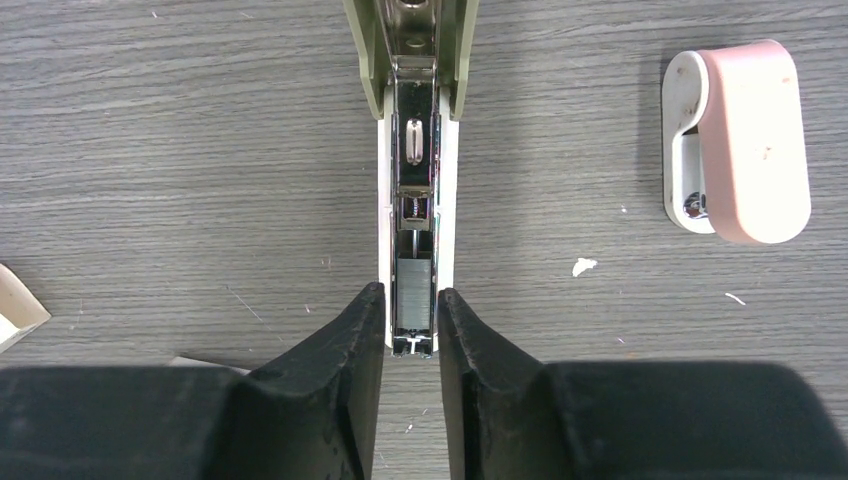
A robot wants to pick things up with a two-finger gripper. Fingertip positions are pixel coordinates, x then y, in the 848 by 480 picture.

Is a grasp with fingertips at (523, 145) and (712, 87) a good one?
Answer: No

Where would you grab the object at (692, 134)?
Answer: [[611, 163], [814, 131]]

